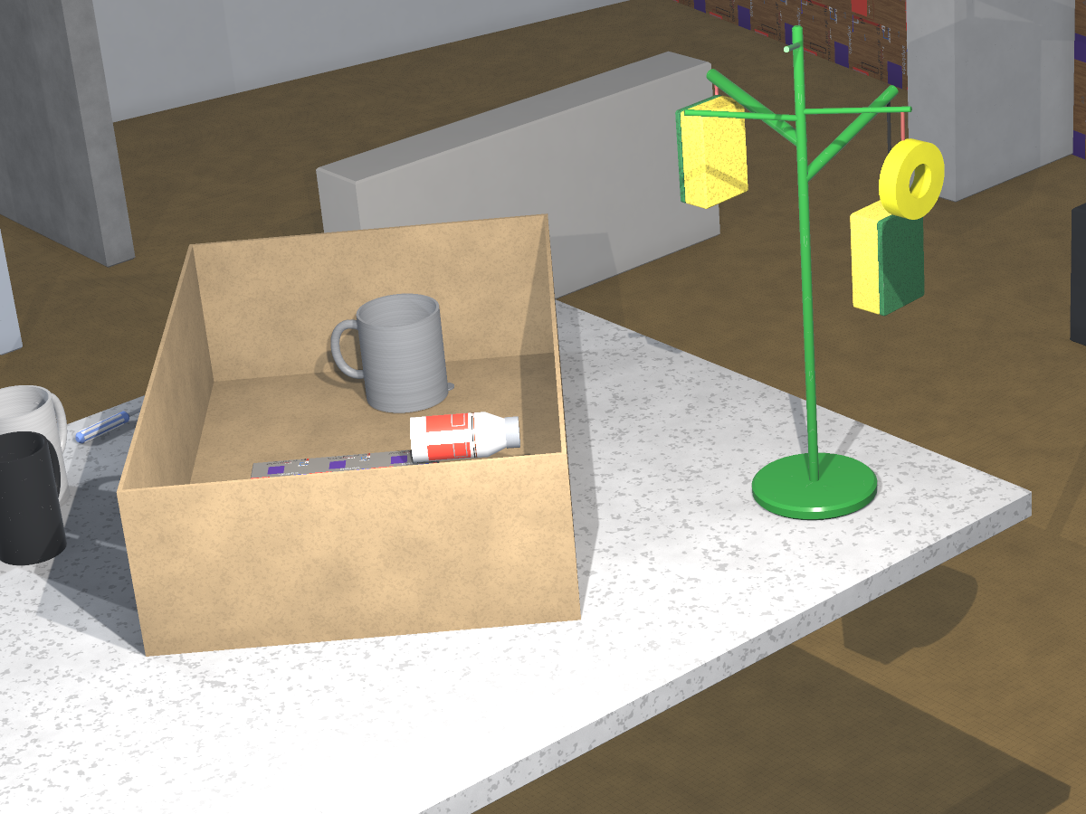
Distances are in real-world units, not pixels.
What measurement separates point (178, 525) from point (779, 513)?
589 mm

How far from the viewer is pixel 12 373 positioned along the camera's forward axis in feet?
14.469

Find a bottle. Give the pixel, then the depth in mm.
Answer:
(462, 436), 2269 mm

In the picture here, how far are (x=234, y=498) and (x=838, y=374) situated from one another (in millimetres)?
2142

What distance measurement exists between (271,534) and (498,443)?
25.7 centimetres

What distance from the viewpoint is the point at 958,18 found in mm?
4637

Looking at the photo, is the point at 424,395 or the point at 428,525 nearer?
the point at 428,525

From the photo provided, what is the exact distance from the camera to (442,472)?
6.939 ft

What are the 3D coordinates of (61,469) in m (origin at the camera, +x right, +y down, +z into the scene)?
(-0.498, 0.065, 2.472)

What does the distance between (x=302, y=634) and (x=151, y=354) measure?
233.1 cm

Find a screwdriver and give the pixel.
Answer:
(104, 426)

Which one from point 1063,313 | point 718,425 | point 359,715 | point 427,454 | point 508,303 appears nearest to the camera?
point 359,715

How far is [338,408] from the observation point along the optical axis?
2632mm

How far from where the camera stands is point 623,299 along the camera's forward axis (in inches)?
176.61

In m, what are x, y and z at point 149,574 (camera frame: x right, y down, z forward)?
(-0.354, 0.151, 2.151)

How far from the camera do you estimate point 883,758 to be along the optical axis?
3.062 meters

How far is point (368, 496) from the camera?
2123mm

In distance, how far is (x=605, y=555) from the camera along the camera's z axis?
228.8 cm
